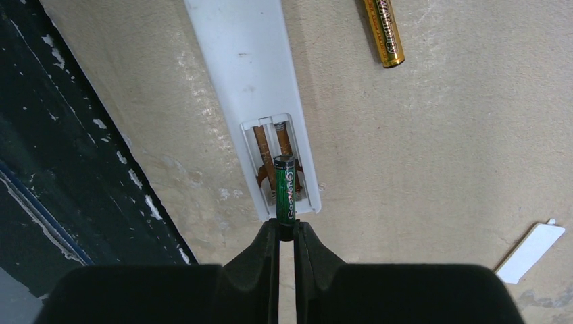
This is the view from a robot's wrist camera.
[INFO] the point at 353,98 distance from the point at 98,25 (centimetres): 12
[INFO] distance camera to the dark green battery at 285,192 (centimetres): 14
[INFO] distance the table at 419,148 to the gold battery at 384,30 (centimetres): 7
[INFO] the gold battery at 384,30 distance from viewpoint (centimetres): 13
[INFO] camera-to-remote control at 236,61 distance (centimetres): 12
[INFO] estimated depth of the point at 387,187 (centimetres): 18
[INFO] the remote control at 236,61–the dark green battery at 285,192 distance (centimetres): 6
